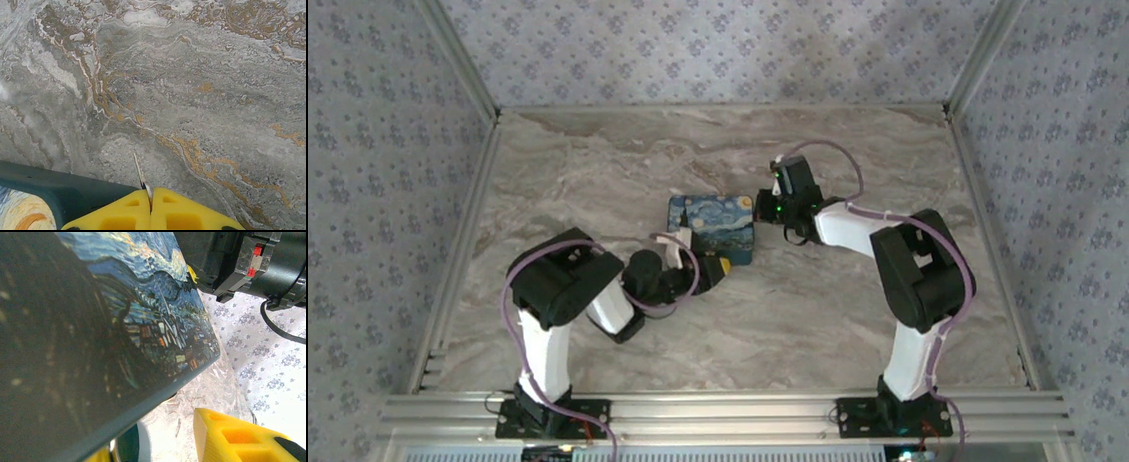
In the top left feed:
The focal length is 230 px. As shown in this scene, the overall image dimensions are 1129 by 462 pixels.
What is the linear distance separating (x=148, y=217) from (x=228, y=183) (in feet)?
0.241

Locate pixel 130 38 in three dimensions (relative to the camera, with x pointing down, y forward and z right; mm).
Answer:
(-59, 176, -17)

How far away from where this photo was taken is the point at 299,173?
0.117 m

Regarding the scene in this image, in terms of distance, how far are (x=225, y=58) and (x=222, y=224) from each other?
0.108 meters

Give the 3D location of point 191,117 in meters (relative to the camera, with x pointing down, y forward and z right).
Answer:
(0.002, 0.144, 0.024)

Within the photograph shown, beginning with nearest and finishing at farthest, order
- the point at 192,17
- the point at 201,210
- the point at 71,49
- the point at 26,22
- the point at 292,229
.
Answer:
the point at 201,210 < the point at 292,229 < the point at 192,17 < the point at 71,49 < the point at 26,22

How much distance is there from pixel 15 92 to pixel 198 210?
0.675 feet

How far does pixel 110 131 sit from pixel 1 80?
0.465 feet

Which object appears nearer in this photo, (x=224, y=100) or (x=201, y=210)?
(x=201, y=210)

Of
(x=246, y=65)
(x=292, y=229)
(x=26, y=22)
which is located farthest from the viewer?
(x=26, y=22)

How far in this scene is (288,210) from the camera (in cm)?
11.5

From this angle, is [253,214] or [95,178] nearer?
[253,214]

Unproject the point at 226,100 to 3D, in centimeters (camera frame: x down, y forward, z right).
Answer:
(-0.9, 13.9, 4.5)

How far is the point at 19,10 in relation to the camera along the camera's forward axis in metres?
0.239

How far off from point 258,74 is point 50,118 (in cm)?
15.8

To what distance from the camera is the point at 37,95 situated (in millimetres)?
199

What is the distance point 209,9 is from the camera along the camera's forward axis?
157mm

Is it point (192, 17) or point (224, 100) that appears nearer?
point (224, 100)

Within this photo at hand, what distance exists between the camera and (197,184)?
13.4cm

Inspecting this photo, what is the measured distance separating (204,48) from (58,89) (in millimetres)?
123

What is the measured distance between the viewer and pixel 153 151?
0.487ft

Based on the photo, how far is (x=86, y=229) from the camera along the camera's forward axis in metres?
0.063

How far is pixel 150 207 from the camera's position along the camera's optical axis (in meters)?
0.076
